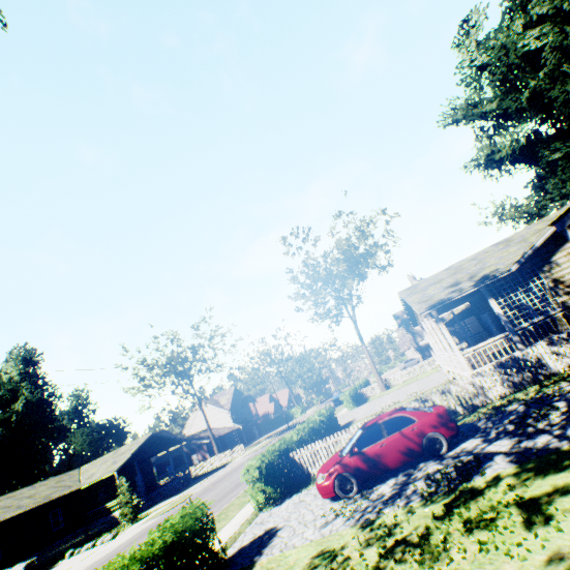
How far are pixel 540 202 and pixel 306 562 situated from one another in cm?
5507

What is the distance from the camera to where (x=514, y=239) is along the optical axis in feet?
61.6

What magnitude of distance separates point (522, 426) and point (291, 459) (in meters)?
9.65

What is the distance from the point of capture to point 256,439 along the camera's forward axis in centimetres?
6502

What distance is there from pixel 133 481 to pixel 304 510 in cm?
3645

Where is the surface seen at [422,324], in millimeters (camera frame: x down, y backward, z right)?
(2799, -22948, 9735)

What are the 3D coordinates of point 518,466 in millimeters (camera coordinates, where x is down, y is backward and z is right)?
(4009, -7055, 5177)

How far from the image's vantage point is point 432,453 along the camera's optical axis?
32.1 ft

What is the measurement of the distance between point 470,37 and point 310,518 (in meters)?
57.1

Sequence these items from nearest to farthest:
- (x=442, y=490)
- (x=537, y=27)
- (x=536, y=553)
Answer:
(x=536, y=553), (x=442, y=490), (x=537, y=27)

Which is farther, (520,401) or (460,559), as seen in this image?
(520,401)

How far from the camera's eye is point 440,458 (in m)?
9.62

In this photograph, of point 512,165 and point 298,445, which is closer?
point 298,445

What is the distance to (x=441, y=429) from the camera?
9.92 m

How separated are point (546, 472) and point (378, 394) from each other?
34071mm

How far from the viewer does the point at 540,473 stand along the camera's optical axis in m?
6.38

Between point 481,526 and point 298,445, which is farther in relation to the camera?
point 298,445

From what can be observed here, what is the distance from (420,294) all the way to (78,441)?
75850 mm

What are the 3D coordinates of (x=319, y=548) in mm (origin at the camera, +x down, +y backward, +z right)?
(6232, -7651, 818)

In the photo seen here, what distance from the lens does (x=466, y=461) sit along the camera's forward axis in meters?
8.38

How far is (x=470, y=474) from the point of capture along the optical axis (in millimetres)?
7687

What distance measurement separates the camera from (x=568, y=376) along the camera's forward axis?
11685 mm

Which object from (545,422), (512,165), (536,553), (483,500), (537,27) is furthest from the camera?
(512,165)
